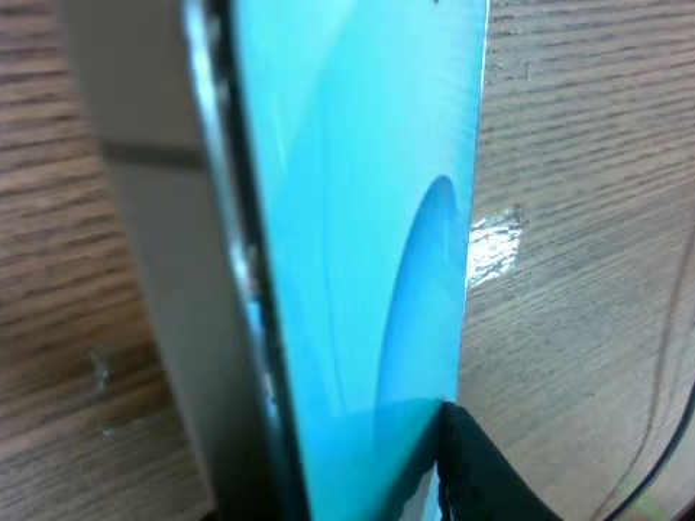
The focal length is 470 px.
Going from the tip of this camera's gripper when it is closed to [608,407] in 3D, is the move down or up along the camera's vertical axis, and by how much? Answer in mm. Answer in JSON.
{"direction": "down", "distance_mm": 27}

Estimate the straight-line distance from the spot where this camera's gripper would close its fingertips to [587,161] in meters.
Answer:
0.080

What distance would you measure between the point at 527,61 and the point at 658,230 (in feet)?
0.292

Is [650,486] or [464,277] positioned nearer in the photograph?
[464,277]

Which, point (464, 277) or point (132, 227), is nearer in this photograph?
point (132, 227)

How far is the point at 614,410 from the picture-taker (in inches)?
7.41

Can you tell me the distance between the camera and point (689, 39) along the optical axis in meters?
0.111

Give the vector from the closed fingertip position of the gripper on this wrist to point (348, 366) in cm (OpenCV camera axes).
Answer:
(-0.8, -1.6, -1.6)

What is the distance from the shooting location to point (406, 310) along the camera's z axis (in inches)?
3.39

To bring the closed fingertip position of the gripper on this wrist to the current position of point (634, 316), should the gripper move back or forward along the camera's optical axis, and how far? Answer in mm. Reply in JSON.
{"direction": "forward", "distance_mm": 65}

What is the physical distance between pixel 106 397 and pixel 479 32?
0.288ft

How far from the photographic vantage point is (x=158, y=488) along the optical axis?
9.2 cm

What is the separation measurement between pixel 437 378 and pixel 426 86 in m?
0.058

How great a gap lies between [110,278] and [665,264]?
0.555 feet

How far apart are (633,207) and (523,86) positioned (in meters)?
0.065

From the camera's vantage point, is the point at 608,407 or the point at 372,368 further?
the point at 608,407

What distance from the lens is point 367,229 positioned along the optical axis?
7.6 cm

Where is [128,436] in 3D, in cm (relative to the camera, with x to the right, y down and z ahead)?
(-3.7, 3.0, 8.4)

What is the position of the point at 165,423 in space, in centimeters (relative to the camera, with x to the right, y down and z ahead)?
(-3.2, 2.9, 8.6)

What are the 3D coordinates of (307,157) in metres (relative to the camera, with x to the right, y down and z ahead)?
(-0.005, -0.014, 0.066)

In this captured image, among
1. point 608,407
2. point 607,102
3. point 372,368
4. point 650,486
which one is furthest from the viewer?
point 650,486

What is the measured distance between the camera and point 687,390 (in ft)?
0.746

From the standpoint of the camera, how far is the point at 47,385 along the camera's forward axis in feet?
0.243

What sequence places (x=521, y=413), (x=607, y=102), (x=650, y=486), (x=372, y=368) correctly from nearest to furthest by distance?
(x=372, y=368) < (x=607, y=102) < (x=521, y=413) < (x=650, y=486)

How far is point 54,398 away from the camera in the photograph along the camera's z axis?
0.076m

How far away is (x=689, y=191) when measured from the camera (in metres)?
0.143

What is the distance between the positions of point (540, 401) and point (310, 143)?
0.420 feet
